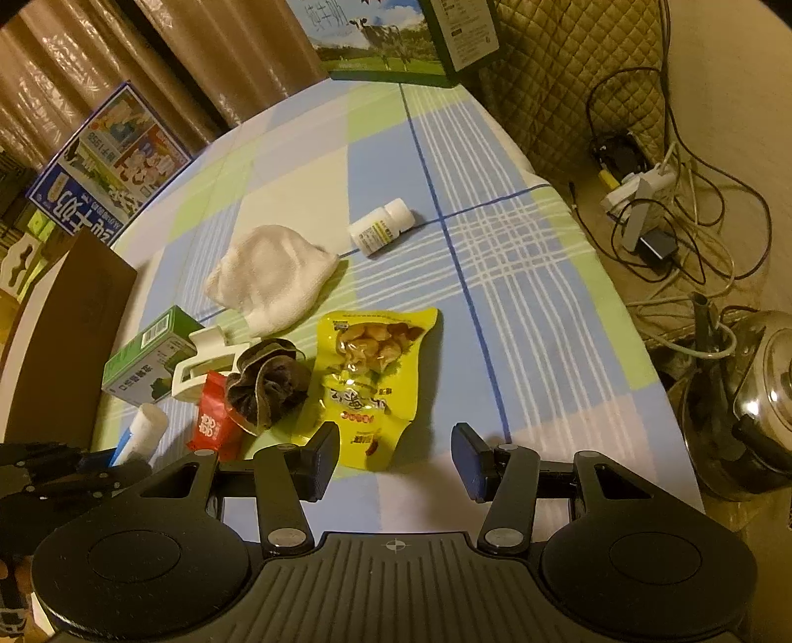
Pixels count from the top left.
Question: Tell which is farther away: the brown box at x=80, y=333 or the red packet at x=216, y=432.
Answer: The brown box

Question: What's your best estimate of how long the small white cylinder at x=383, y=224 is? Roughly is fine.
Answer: 5 centimeters

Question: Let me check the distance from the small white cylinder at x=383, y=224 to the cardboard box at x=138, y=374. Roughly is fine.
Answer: 24 centimeters

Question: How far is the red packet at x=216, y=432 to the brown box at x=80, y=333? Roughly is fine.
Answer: 29 centimeters

